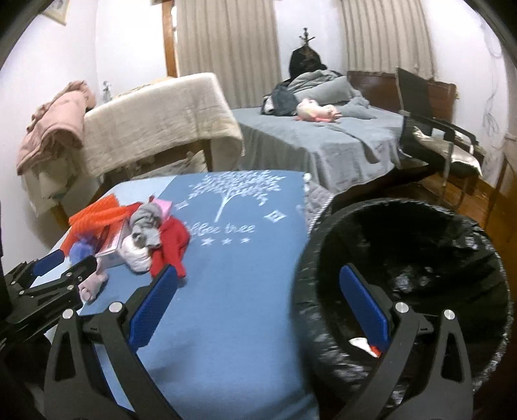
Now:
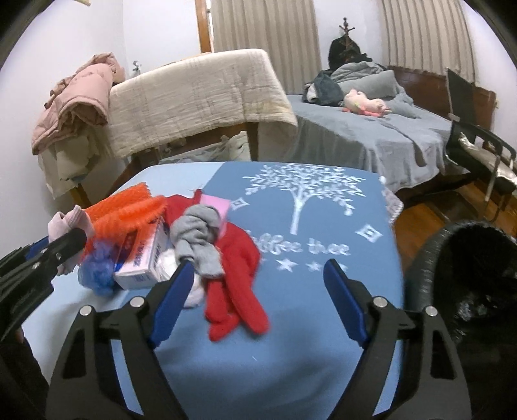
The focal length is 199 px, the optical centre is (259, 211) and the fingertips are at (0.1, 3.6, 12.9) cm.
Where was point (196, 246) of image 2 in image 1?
[145, 228]
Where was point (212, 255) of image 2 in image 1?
[154, 233]
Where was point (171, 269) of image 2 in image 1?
[130, 244]
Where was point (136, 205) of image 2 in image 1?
[107, 210]
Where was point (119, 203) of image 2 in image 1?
[93, 210]
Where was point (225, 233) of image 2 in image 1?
[166, 222]
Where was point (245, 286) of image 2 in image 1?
[173, 252]
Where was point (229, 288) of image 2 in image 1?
[164, 253]
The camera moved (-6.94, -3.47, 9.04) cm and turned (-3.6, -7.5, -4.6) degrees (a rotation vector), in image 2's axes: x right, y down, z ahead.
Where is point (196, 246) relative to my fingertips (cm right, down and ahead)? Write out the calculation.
Match in image 1: (145, 228)
Lens distortion: large, but it has little effect on this depth
With the camera's turn undone = (145, 228) rotated by (3.6, 7.5, 4.6) degrees = (177, 207)
Disparity in y = 207 − 246 = -39 px
Pixels from centre = 207 − 211 = -4 px
Depth = (focal length × move down − pixels from centre × move ahead) ÷ disparity = (199 × (-3.47) − (-4) × 9.04) ÷ (-39) = (-690.53 − (-36.16)) ÷ (-39) = -654.37 ÷ (-39) = 16.8 cm
Right of the camera ≈ -5.5 cm
Down from the camera ≈ 3.1 cm
Offset = (right, down, depth) − fingertips = (-5.5, 3.1, 16.8) − (0.1, 3.6, 12.9) = (-5.6, -0.5, 3.9) cm
Between the fingers? no
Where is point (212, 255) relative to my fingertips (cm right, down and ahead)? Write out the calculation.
Match in image 1: (154, 233)
Lens distortion: large, but it has little effect on this depth
With the camera's turn undone = (154, 233) rotated by (3.6, 7.5, 4.6) degrees = (185, 213)
Disparity in y = 213 − 255 = -42 px
Pixels from centre = 213 − 211 = 2 px
Depth = (focal length × move down − pixels from centre × move ahead) ÷ disparity = (199 × (-3.47) − 2 × 9.04) ÷ (-42) = (-690.53 − 18.08) ÷ (-42) = -708.61 ÷ (-42) = 16.9 cm
Right of the camera = (x − centre x) × depth ÷ focal length = (212 − 259) × 16.9 ÷ 199 = -4.0 cm
Down from the camera = (y − centre y) × depth ÷ focal length = (255 − 211) × 16.9 ÷ 199 = 3.7 cm
Offset = (right, down, depth) − fingertips = (-4.0, 3.7, 16.9) − (0.1, 3.6, 12.9) = (-4.1, 0.1, 4.0) cm
Between the fingers? no
